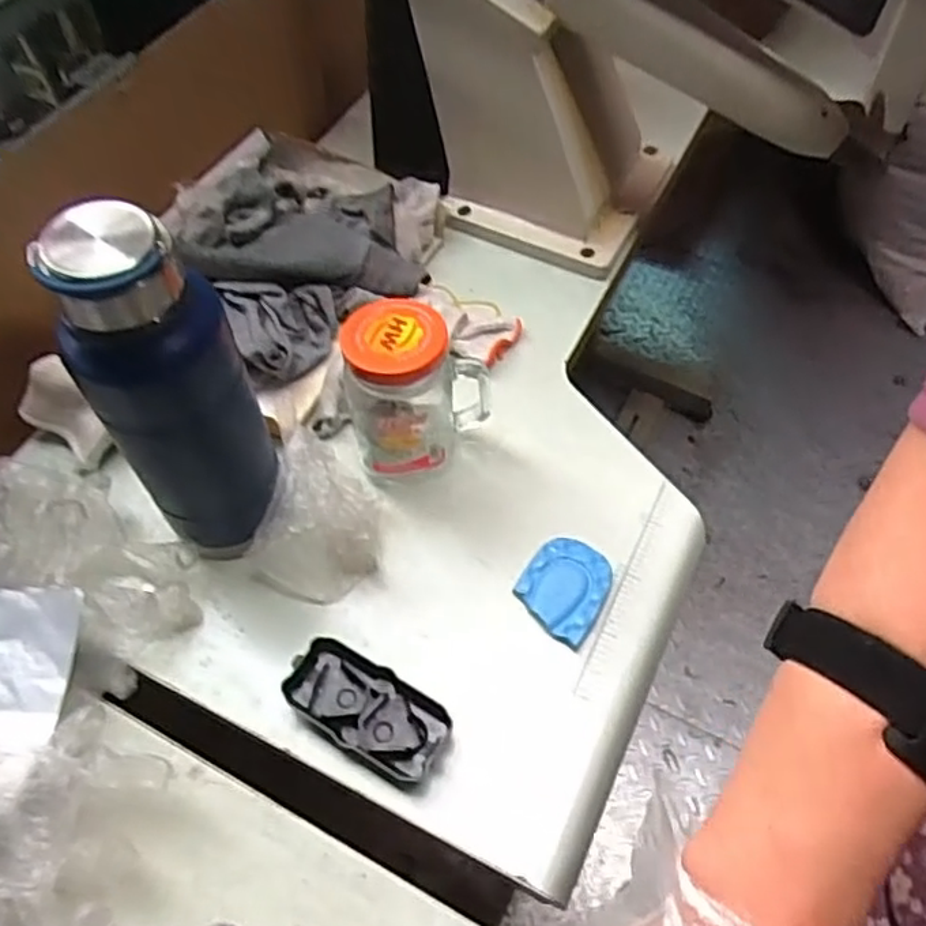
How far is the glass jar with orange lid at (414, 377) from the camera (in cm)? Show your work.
Endpoints: (411, 298), (411, 475)
Real span ≈ 13.3 cm
Span in the image = 475 − 298 = 177 px
Focal length ≈ 800 px
Depth = focal length × real span ÷ span in the image = 800 × 13.3 ÷ 177 = 60.1 cm
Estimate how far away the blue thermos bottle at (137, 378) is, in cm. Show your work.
Endpoints: (61, 211), (265, 518)
Real span ≈ 23.2 cm
Span in the image = √((265 − 61)² + (518 − 211)²) = 369 px
Depth = focal length × real span ÷ span in the image = 800 × 23.2 ÷ 369 = 50.3 cm
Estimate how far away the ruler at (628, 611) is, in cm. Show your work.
Endpoints: (688, 500), (591, 704)
Real span ≈ 16.6 cm
Span in the image = √((688 − 591)² + (704 − 500)²) = 226 px
Depth = focal length × real span ÷ span in the image = 800 × 16.6 ÷ 226 = 58.8 cm
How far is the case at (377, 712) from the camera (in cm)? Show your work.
Endpoints: (294, 662), (440, 758)
Real span ≈ 11.5 cm
Span in the image = √((440 − 294)² + (758 − 662)²) = 175 px
Depth = focal length × real span ÷ span in the image = 800 × 11.5 ÷ 175 = 52.6 cm
